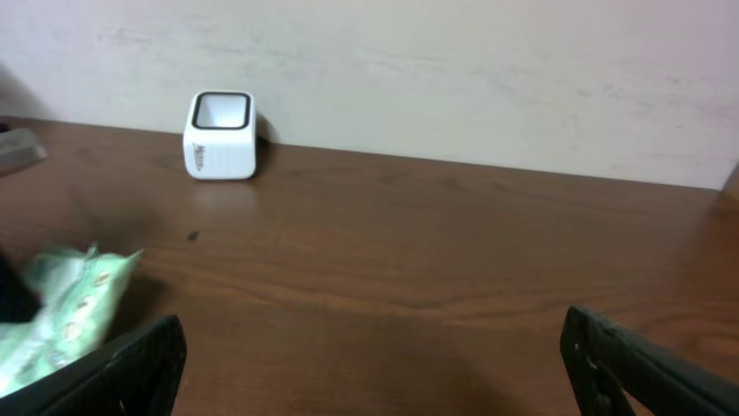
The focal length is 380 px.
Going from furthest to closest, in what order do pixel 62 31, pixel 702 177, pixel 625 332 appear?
pixel 702 177 > pixel 62 31 > pixel 625 332

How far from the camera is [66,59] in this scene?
21.97 inches

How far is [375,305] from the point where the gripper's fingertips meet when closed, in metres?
0.244

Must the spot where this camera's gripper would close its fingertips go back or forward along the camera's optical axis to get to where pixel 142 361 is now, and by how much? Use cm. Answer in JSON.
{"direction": "back", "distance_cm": 1.7}

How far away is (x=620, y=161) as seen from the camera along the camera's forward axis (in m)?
0.587

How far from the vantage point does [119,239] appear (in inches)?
14.75

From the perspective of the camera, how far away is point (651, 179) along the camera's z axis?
601 mm

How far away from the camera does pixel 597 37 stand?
1.623ft

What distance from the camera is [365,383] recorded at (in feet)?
0.877

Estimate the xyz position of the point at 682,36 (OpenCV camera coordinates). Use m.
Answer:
(0.417, -0.224, 0.489)

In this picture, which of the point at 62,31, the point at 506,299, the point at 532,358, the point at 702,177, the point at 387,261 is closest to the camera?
the point at 532,358

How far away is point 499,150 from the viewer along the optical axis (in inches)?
23.29

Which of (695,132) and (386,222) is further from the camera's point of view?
(695,132)

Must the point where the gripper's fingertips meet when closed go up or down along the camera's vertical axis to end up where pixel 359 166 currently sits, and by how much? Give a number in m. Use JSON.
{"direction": "up", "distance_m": 0.095}

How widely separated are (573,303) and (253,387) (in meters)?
0.297

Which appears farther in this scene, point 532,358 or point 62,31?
point 62,31

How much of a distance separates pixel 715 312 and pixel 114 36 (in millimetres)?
806

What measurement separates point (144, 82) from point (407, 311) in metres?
0.525

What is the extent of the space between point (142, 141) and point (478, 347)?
558mm

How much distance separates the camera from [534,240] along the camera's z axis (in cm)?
44.4

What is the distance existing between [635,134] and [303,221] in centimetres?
51.4

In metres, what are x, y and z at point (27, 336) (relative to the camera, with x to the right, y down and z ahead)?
(-0.210, 0.081, 0.230)

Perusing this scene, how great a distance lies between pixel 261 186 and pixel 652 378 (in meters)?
0.469

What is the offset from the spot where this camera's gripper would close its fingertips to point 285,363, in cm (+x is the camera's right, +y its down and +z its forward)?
(-5.9, 8.1, 18.0)

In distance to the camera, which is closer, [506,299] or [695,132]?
[506,299]

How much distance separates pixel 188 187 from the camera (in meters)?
0.472

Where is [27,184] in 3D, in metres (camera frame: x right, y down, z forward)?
(-0.407, -0.027, 0.445)
